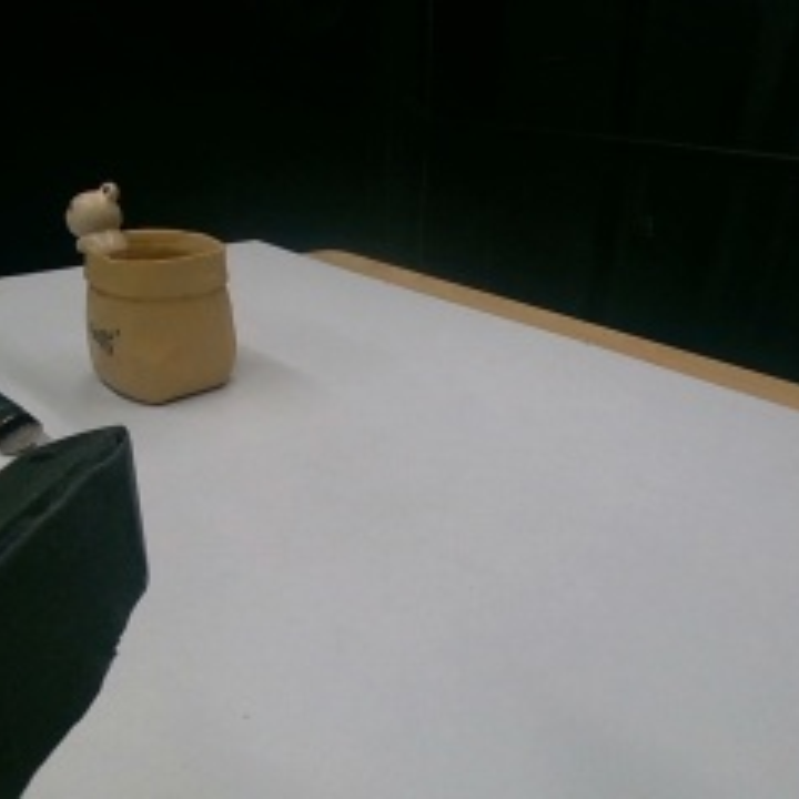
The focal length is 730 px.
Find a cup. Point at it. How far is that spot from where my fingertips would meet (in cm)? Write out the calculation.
Where the fingertips would meet: at (485, 441), depth ≈ 11.2 cm
Cup: at (161, 341), depth ≈ 36.5 cm
Ahead = object depth − fingertip depth = 36.5 − 11.2 = 25.3 cm
Right of the fingertips ≈ -14.4 cm
Down from the fingertips ≈ -3.6 cm
Distance = √(ahead² + right² + down²) = √(25.3² + (-14.4)² + (-3.6)²) = 29.3 cm
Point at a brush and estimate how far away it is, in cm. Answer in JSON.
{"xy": [14, 427], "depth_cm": 33.2}
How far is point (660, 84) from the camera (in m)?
1.42
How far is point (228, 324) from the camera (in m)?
0.39
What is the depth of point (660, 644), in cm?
23.6
